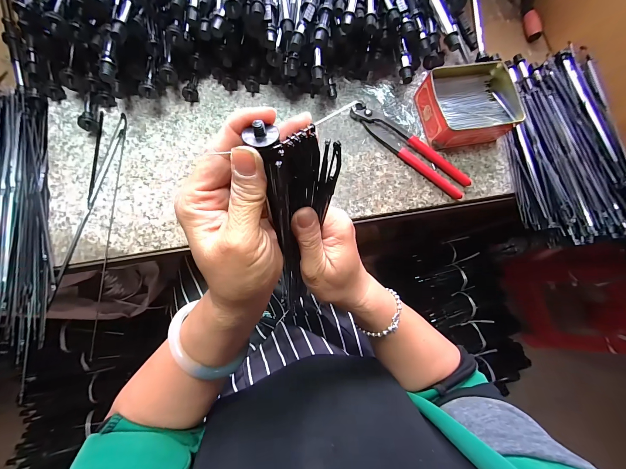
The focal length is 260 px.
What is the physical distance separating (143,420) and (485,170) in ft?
1.634

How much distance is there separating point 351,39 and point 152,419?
48.2 centimetres

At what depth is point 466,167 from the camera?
1.279 ft

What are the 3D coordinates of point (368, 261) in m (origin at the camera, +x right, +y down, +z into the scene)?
(0.240, 0.116, 1.140)

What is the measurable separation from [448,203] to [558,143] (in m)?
0.203

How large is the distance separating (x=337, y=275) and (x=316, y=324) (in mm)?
254

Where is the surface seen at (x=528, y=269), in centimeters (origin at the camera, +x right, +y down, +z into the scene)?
(103.1, 16.5, 126.3)

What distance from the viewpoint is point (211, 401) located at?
0.846 feet

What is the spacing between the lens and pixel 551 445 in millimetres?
211

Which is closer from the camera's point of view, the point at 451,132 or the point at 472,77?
the point at 451,132

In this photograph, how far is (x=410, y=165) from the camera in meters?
0.378

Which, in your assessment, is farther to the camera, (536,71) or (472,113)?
(536,71)

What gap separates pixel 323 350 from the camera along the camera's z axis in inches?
15.46

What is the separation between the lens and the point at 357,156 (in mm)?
375

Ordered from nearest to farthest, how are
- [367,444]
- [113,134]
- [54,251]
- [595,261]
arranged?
[367,444]
[54,251]
[113,134]
[595,261]

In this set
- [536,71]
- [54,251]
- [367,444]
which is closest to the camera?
[367,444]

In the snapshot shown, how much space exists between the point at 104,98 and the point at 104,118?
24mm

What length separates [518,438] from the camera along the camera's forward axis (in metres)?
0.218

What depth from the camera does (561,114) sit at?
413 millimetres

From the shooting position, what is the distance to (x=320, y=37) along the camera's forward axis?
0.291 meters

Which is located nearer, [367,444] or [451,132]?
[367,444]

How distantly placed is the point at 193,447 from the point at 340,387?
5.64 inches

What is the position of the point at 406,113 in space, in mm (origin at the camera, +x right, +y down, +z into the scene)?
(141, -182, 397)
